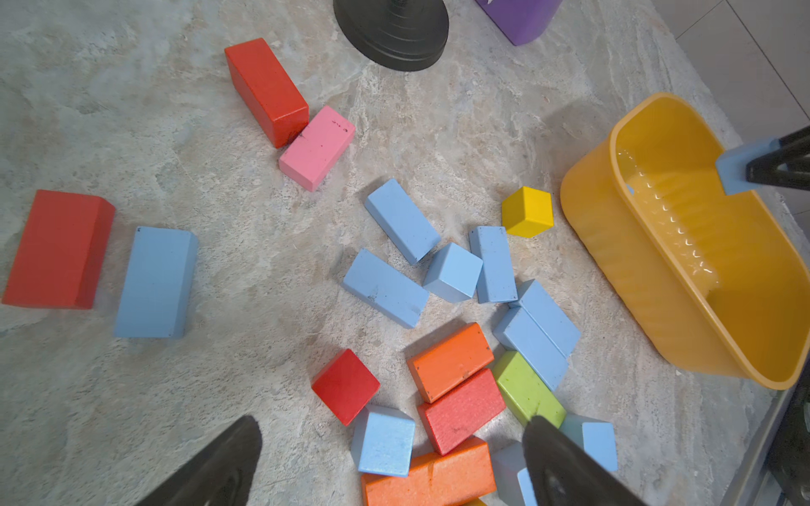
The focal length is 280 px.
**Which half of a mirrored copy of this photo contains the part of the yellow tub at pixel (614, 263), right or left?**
left

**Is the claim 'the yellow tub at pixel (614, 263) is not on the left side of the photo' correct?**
yes

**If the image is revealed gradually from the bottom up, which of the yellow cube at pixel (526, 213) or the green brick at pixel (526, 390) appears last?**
the yellow cube

